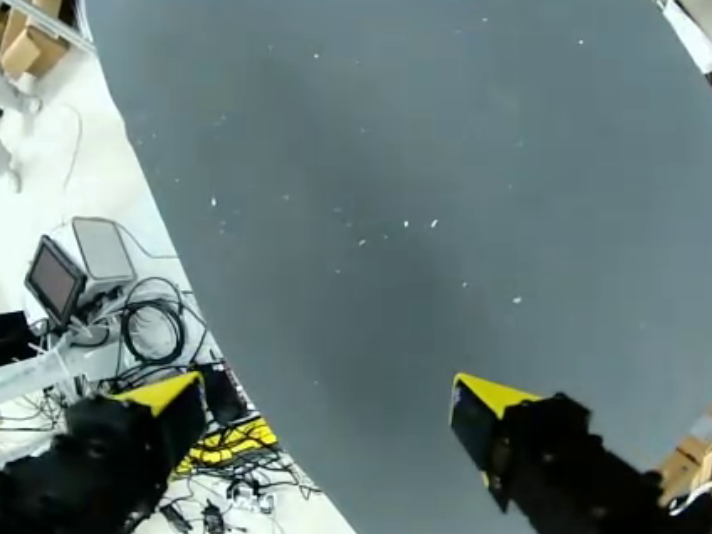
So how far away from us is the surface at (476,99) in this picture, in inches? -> Approximately 10.8 in
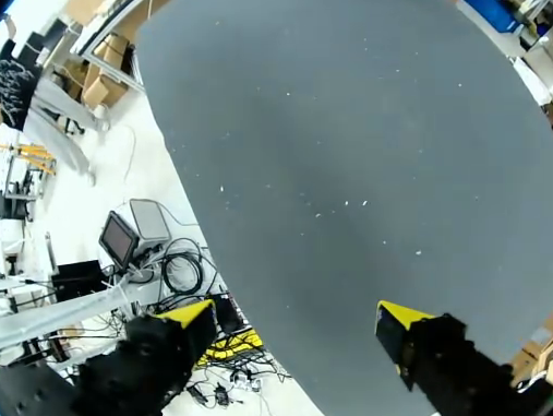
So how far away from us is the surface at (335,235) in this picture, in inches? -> Approximately 10.9 in
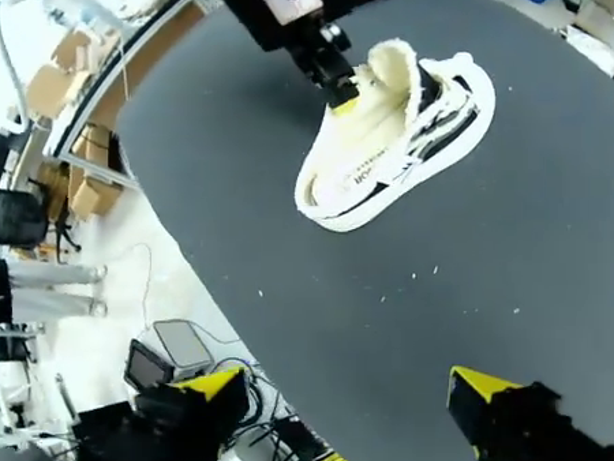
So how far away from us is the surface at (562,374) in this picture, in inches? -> Approximately 7.2 in
